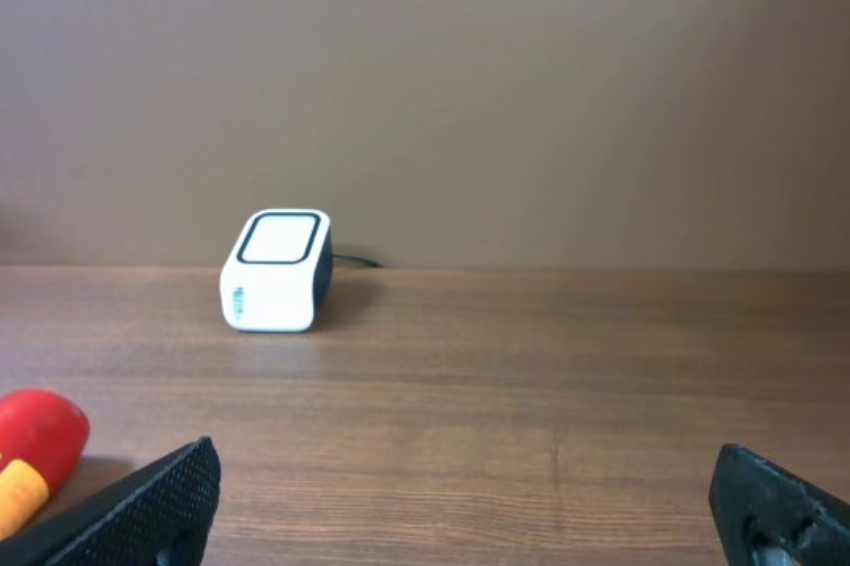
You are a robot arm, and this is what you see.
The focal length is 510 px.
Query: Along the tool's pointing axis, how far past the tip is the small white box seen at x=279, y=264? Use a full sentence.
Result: The along-axis distance from the fingertips to the small white box seen at x=279, y=264 works out to 0.378 m.
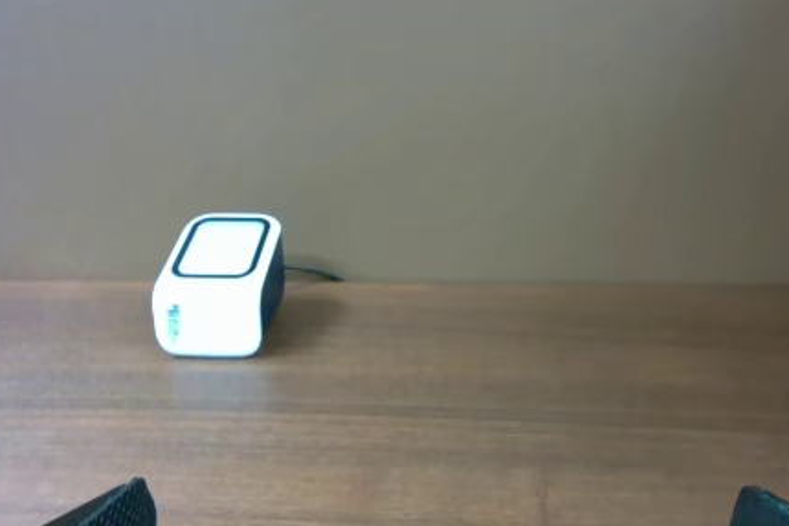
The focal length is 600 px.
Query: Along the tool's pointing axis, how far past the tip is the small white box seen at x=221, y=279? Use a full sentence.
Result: The along-axis distance from the fingertips to the small white box seen at x=221, y=279 works out to 0.375 m.
